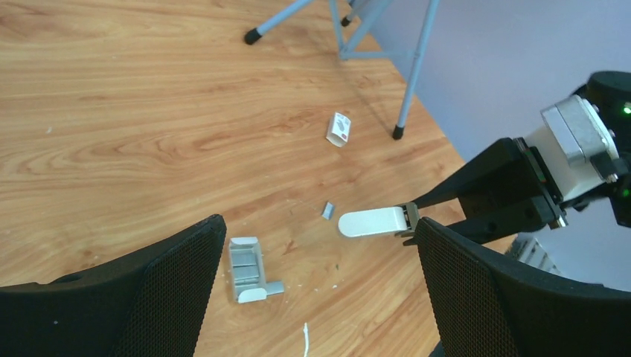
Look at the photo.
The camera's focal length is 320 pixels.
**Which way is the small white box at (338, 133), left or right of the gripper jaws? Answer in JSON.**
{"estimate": "right"}

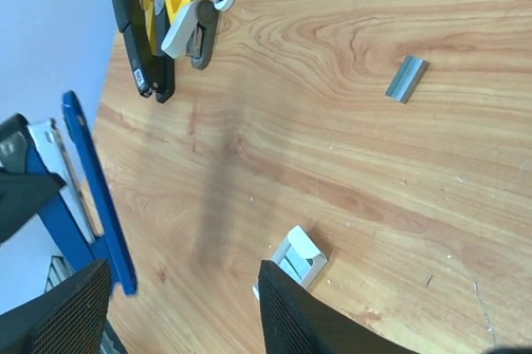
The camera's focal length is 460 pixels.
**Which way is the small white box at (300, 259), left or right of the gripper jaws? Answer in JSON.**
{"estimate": "right"}

